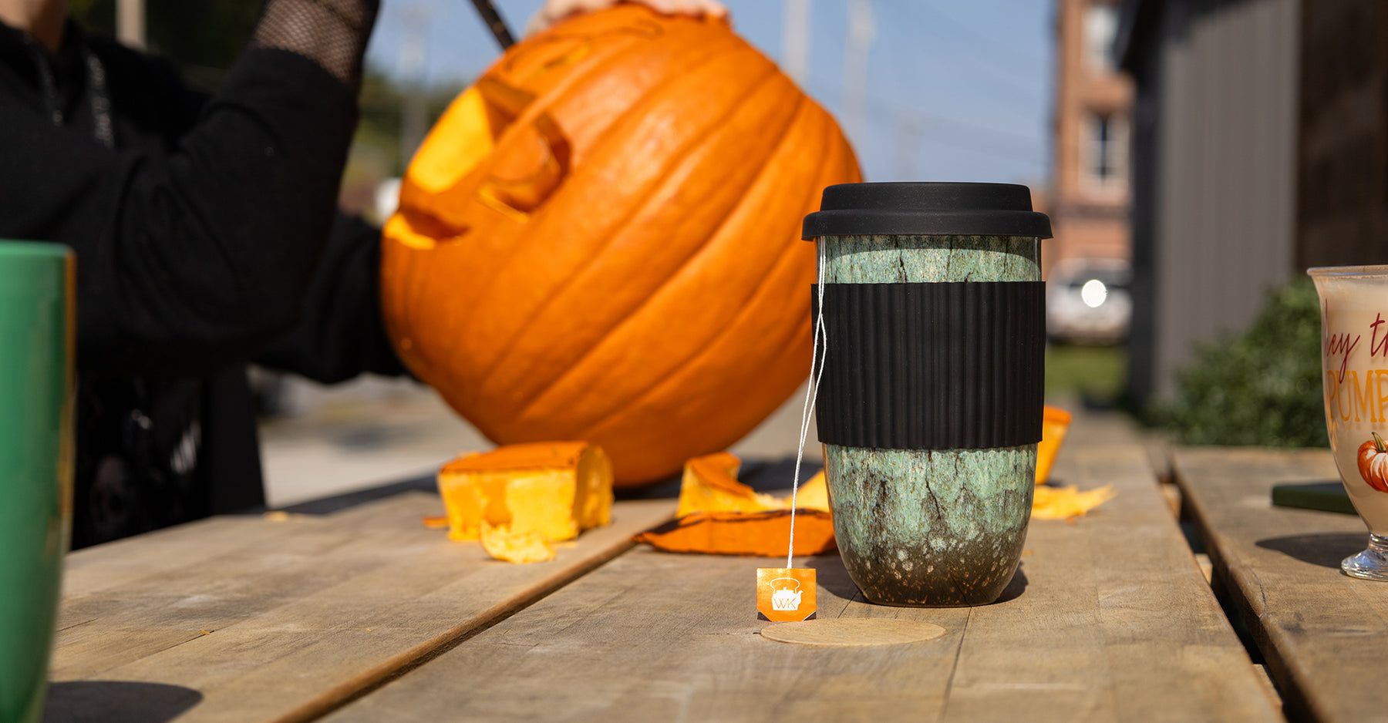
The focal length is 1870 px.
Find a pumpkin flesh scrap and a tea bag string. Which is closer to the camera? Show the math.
Pumpkin flesh scrap: at (527, 490), depth ≈ 86.4 cm
Tea bag string: at (808, 391), depth ≈ 76.0 cm
Compare the depths: 76.0 < 86.4
Answer: tea bag string
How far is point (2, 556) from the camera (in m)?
0.50
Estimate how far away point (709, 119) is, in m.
0.98
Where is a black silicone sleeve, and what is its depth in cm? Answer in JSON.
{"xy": [931, 365], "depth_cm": 69.5}
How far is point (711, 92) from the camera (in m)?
0.99
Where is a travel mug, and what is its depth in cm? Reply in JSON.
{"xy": [929, 383], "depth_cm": 69.5}
